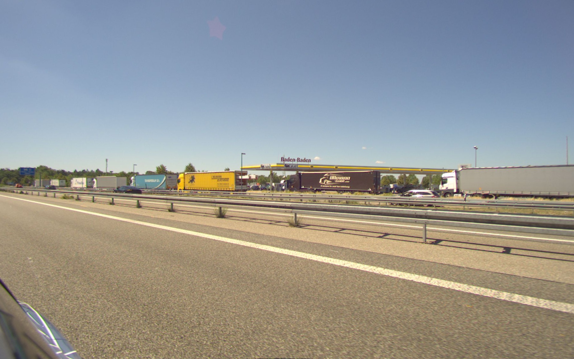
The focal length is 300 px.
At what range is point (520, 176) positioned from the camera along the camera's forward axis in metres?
33.8

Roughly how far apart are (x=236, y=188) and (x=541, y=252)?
4083 centimetres

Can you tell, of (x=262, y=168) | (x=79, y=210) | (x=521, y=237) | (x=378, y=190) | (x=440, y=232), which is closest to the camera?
(x=521, y=237)

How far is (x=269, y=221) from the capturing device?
1131 cm

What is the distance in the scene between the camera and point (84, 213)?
47.9 feet

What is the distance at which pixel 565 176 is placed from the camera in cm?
3098

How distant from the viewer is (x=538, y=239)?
25.3 ft

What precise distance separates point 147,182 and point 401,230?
208 ft

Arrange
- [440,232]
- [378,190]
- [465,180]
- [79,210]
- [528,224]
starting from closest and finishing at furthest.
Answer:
[528,224]
[440,232]
[79,210]
[465,180]
[378,190]

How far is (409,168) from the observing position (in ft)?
223

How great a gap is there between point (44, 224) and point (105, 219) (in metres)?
1.93

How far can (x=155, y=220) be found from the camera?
1149cm

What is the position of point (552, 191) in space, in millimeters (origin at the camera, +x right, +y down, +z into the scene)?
(28750, 1313, 31765)

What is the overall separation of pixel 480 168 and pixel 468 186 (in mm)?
2557

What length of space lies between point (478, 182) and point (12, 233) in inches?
1679

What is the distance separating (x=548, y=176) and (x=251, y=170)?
4638cm

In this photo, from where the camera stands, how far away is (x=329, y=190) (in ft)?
160

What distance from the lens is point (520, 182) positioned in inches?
1330

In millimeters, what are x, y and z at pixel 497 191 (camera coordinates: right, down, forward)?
(25367, 1459, 35297)

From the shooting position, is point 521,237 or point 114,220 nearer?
point 521,237

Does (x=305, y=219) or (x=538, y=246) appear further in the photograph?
(x=305, y=219)

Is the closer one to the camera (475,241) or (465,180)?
(475,241)

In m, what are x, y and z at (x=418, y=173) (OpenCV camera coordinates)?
(34.51, -1.24, 75.83)
